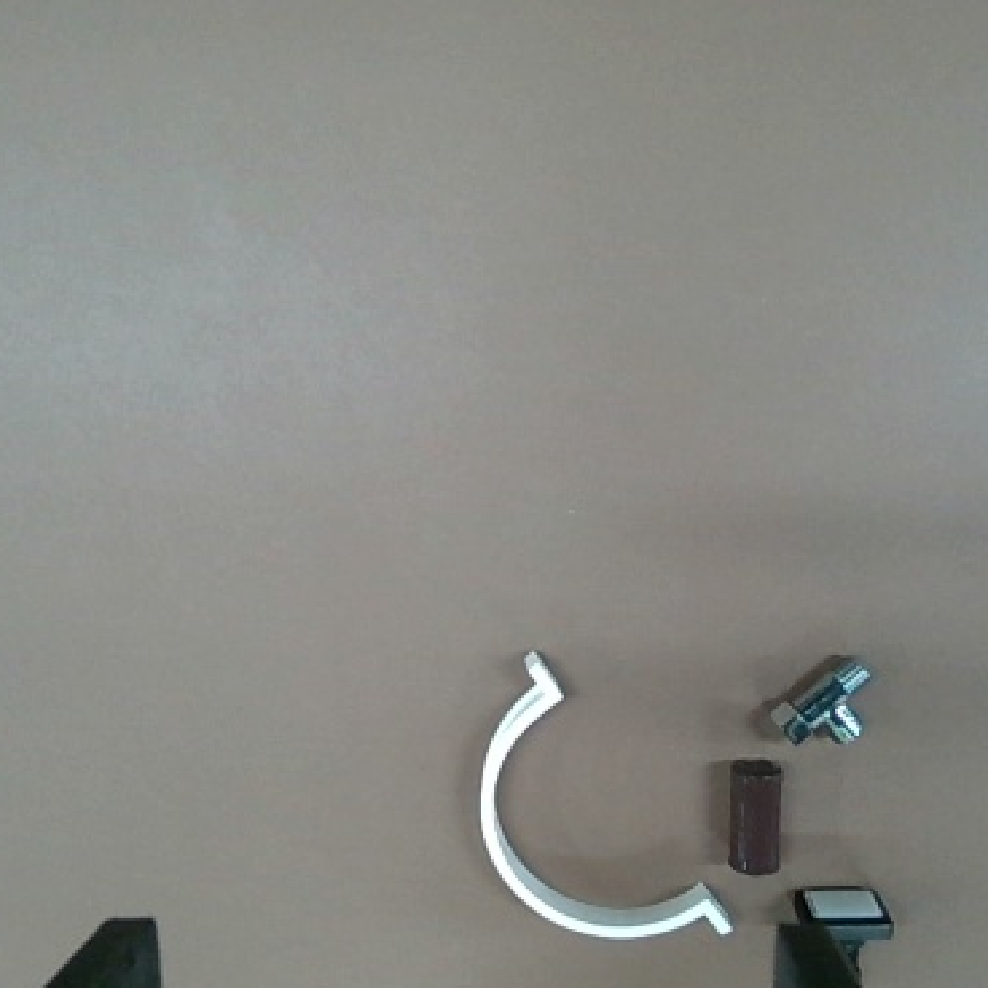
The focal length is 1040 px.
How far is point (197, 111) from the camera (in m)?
0.549
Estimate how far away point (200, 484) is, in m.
0.582
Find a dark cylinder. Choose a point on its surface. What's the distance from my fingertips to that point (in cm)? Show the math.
Where the fingertips would meet: at (466, 982), depth: about 16.4 cm
Dark cylinder: at (753, 830), depth: about 59.6 cm
Ahead = object depth - fingertip depth = 59.6 - 16.4 = 43.2 cm
Right of the fingertips: about 13.7 cm
Down from the fingertips: about 7.7 cm
Total distance = sqrt(ahead^2 + right^2 + down^2) = sqrt(43.2^2 + 13.7^2 + 7.7^2) = 46.0 cm
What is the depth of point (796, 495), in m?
0.586
